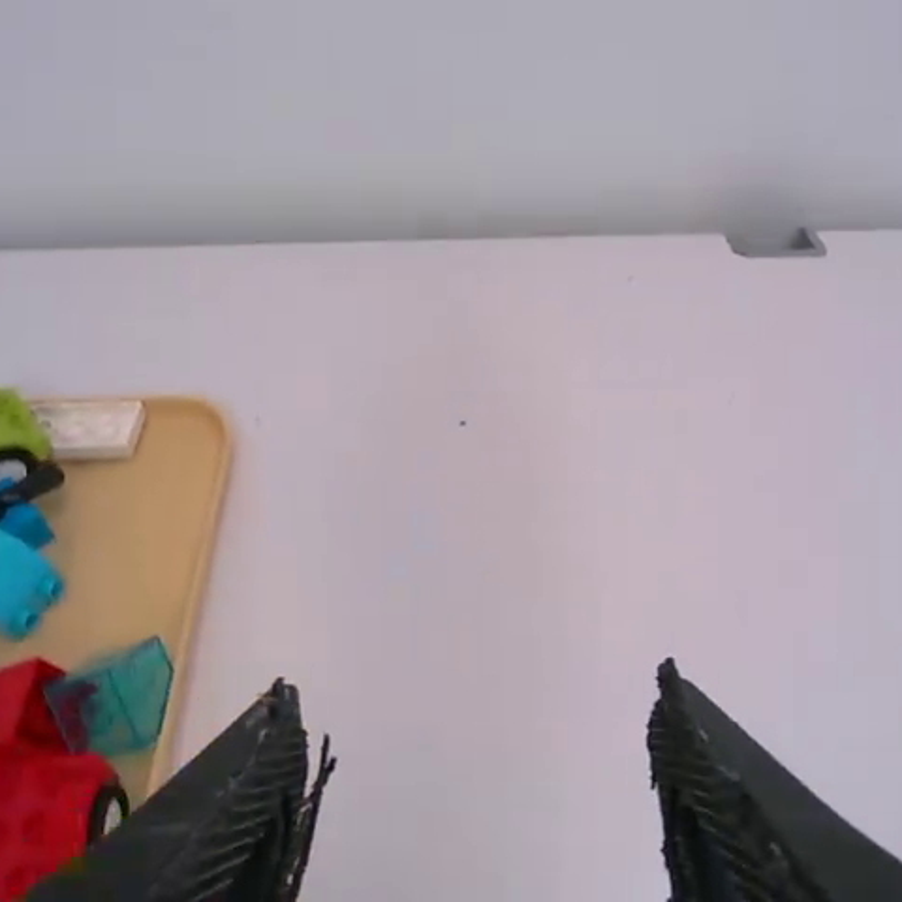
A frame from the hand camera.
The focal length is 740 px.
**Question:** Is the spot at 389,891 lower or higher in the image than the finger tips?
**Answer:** lower

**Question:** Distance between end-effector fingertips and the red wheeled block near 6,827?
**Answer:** 0.213 m

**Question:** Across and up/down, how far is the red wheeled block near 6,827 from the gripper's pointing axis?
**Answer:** 0.144 m left and 0.133 m down

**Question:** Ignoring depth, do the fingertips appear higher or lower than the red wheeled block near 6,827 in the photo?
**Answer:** higher

